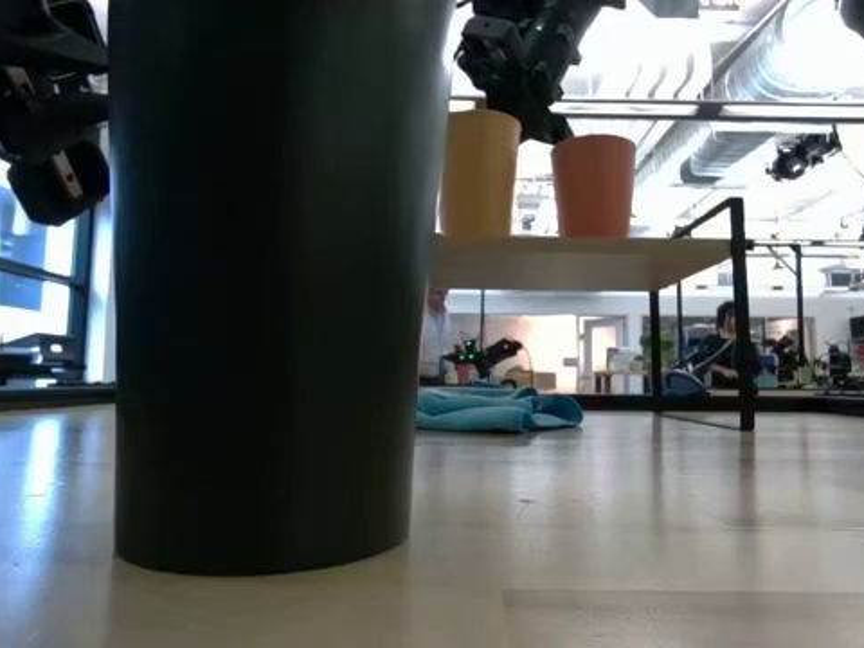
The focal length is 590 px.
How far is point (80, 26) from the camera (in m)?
0.389
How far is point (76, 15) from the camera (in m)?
0.385
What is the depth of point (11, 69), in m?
0.343
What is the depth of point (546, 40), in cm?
57.0
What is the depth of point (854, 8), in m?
0.478
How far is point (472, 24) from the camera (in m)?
0.526
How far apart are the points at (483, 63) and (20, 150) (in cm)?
42.7
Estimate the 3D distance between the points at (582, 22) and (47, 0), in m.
0.445
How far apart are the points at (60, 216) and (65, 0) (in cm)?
13.8
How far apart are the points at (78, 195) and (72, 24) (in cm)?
11.0
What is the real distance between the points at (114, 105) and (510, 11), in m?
0.431
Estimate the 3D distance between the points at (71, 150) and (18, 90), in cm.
5.8
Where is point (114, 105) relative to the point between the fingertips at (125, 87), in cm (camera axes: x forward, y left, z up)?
0.5, 0.9, -0.8
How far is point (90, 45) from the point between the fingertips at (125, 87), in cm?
2.6
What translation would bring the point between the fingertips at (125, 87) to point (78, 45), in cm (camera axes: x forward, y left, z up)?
-0.9, 2.0, 1.9
